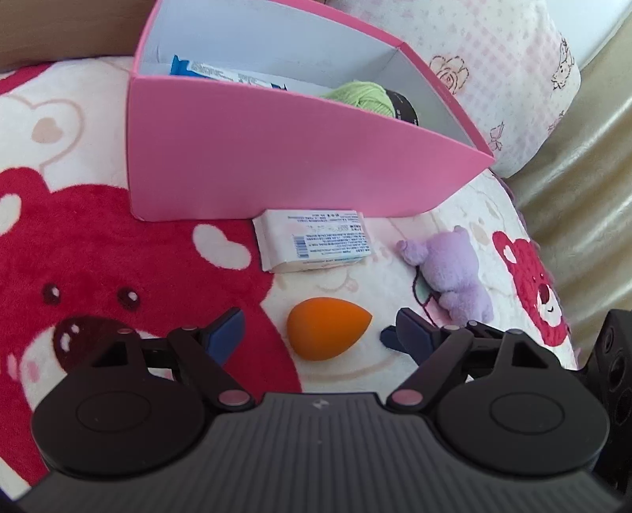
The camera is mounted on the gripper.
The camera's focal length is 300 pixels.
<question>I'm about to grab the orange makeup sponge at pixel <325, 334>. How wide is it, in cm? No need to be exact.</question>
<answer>5 cm</answer>
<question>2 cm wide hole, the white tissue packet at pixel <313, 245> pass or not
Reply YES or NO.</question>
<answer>NO</answer>
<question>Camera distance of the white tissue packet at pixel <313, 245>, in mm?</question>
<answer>206 mm</answer>
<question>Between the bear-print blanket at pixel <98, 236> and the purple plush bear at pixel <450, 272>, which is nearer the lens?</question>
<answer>the bear-print blanket</answer>
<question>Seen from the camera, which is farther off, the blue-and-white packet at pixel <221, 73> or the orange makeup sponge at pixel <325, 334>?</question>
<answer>the blue-and-white packet</answer>
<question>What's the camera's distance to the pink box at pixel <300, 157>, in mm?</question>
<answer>162 mm</answer>
